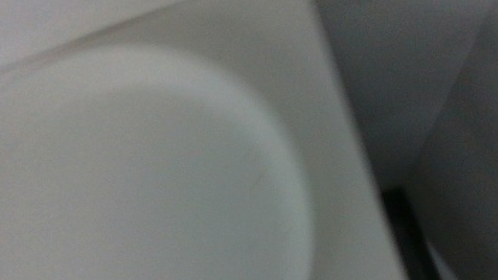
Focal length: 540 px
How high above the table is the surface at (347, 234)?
Approx. 0.0 inches.

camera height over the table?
Approx. 10.1 inches.

